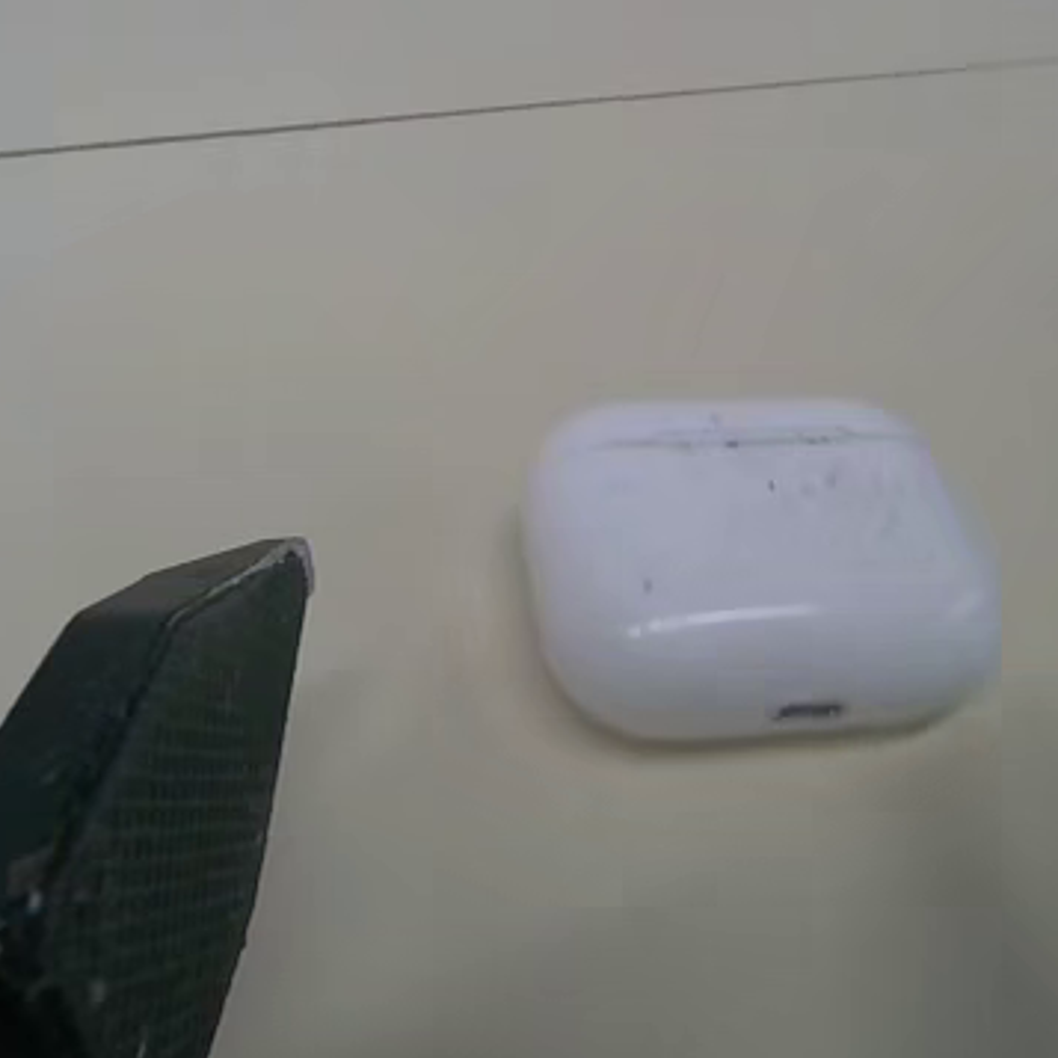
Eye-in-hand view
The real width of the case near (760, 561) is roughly 5.4 cm.
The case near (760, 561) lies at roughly 13.1 cm from the camera.
